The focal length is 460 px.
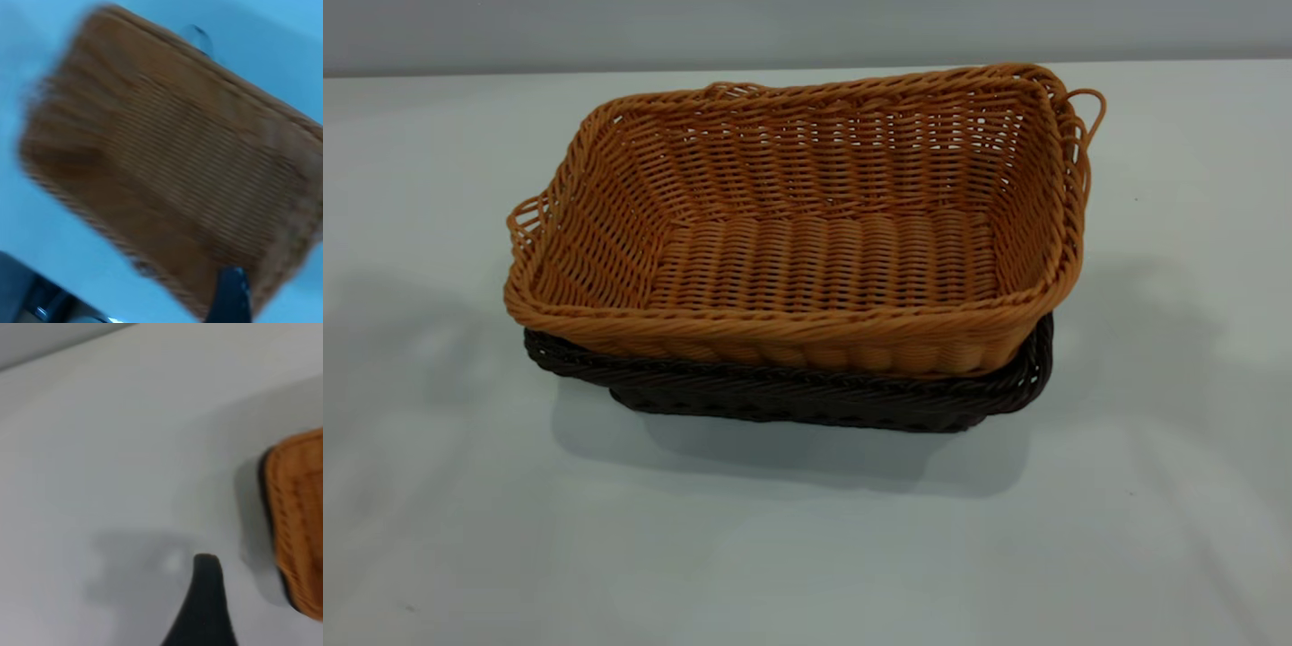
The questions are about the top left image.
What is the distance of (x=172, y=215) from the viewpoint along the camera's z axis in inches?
20.71

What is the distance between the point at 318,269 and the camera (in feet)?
1.647

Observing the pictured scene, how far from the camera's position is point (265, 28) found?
0.517 m

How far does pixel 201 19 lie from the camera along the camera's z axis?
542 millimetres

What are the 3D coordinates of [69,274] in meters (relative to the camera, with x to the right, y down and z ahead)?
(-0.119, 0.147, 0.601)

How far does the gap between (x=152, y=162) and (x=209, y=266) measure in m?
0.138

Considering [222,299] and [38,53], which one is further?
[38,53]

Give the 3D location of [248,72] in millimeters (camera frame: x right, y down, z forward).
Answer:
(98, -101, 521)

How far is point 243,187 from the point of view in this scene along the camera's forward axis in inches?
20.02

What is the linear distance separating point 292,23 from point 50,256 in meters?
0.414

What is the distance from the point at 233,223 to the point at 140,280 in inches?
5.76

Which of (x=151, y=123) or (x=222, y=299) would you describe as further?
(x=151, y=123)

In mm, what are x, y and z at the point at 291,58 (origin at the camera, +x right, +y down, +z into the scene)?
(143, -113, 506)

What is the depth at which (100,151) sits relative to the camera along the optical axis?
56.1 cm

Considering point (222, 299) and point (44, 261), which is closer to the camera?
point (222, 299)

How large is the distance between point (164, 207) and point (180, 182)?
0.034 metres

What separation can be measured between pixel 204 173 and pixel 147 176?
0.224 ft

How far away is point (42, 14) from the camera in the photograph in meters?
0.630

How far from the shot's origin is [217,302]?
0.343 feet

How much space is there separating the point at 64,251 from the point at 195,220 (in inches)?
7.55

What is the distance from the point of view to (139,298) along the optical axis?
1.868ft
